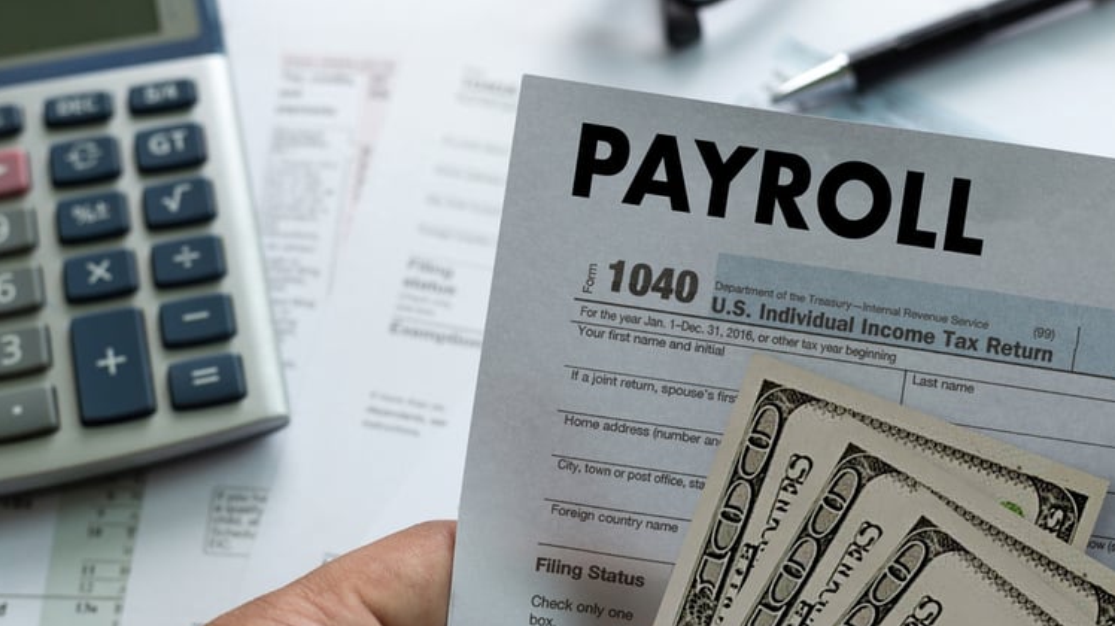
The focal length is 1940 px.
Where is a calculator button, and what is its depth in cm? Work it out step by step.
Position in the image: (112, 367)
Opposite edges: (106, 312), (117, 421)
Span in the image = √((117 - 106)² + (421 - 312)²) = 110 px
Physical span ≈ 2.3 cm
Distance = focal length · physical span / span in the image = 1940 · 2.3 / 110 = 40.6 cm
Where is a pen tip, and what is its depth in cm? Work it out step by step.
Position in the image: (816, 82)
Opposite edges: (771, 100), (851, 70)
Span in the image = √((851 - 771)² + (100 - 70)²) = 85 px
Physical span ≈ 2.0 cm
Distance = focal length · physical span / span in the image = 1940 · 2.0 / 85 = 45.6 cm
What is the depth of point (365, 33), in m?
0.46
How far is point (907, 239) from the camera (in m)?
0.35
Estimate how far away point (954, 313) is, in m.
0.35
